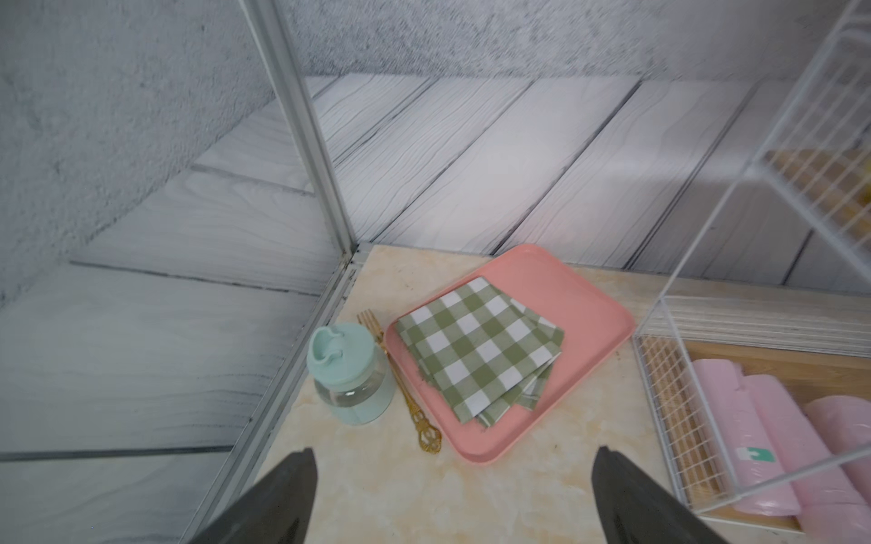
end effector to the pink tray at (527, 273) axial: 15.3 in
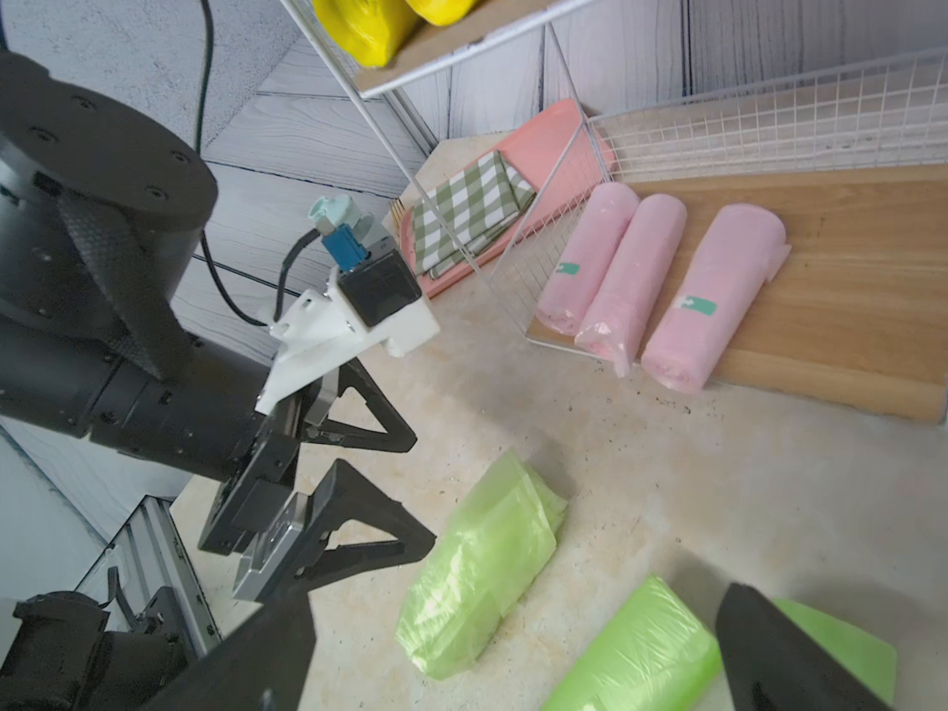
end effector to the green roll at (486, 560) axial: 4.8 in
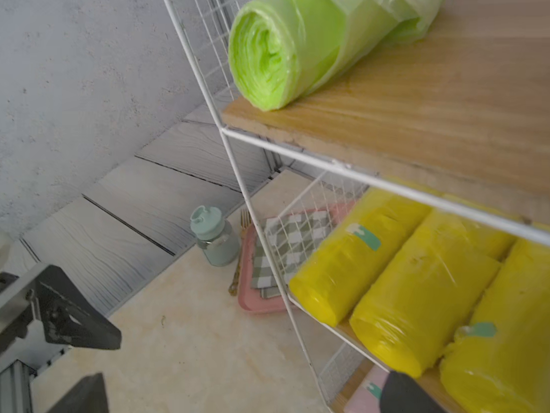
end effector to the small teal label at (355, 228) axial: 6.3 in
